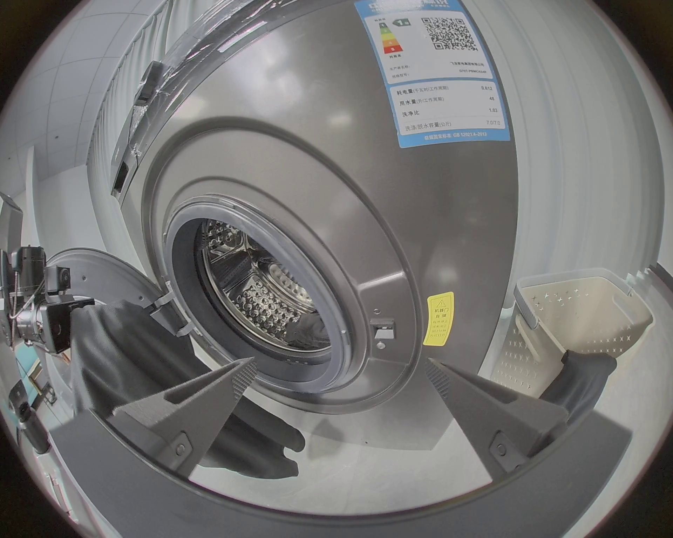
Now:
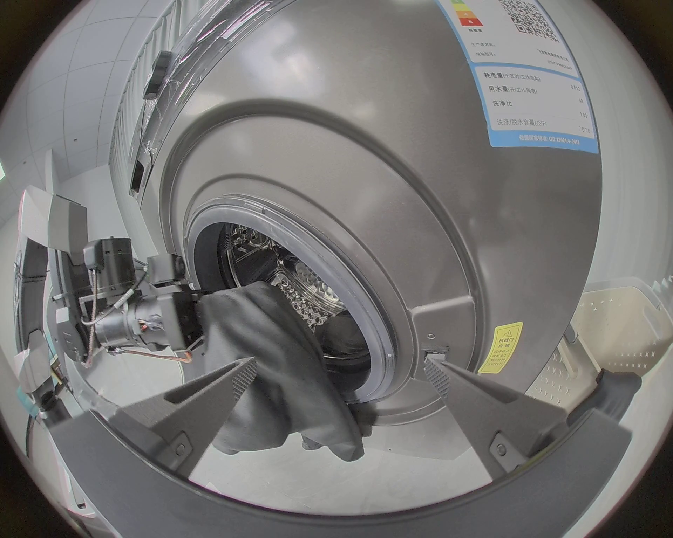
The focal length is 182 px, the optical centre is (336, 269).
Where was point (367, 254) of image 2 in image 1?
[317, 241]
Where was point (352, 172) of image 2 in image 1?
[303, 175]
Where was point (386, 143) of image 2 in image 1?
[325, 153]
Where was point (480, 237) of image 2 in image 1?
[401, 221]
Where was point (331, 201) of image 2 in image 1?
[288, 199]
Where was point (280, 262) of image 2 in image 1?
[254, 264]
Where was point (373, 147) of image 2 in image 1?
[316, 156]
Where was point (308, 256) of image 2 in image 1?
[270, 243]
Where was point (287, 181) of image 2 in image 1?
[254, 183]
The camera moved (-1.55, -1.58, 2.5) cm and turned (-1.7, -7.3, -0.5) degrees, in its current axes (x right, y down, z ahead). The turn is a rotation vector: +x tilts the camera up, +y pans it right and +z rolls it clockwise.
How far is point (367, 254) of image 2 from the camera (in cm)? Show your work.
In image 1: (317, 241)
Lens distortion: small
With the camera's turn undone = (317, 241) rotated by (1.7, 7.3, 0.5) degrees = (340, 236)
Parallax in x = 340 − 367 = -27 px
Pixels from centre = 340 − 336 = 4 px
Depth = (focal length × move right − pixels from centre × move ahead) / parallax = (182 × (-1.55) − 4 × 2.5) / (-27) = (-282.1 − 10) / (-27) = -292.1 / (-27) = 10.8 cm
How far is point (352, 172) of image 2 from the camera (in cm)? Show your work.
In image 1: (303, 175)
Lens distortion: too large to triangulate
Depth ≈ 8.6 cm
